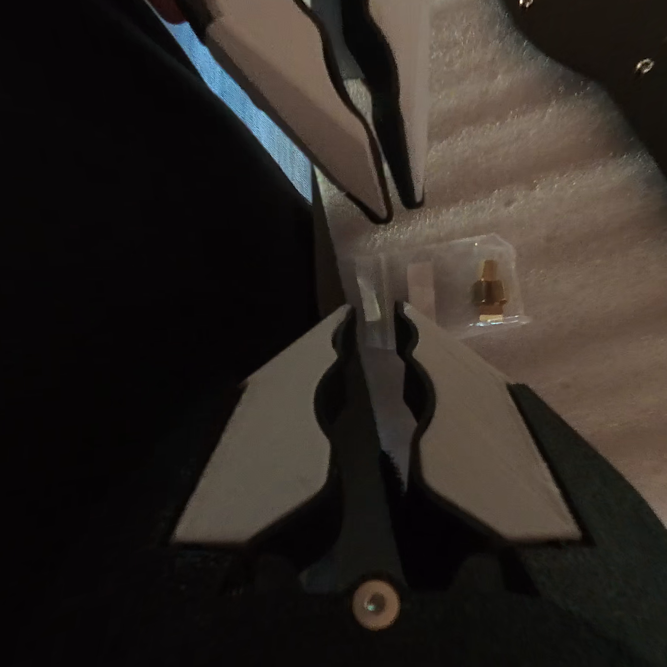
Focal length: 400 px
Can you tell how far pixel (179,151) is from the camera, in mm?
It's about 157 millimetres away.
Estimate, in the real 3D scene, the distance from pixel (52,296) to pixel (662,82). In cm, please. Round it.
Just about 21 centimetres.
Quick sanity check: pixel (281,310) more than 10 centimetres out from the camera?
yep
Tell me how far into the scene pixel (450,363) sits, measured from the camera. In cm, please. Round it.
About 10 centimetres from the camera.
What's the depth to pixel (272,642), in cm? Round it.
The depth is 5 centimetres.
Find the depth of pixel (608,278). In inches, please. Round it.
Somewhere near 5 inches.
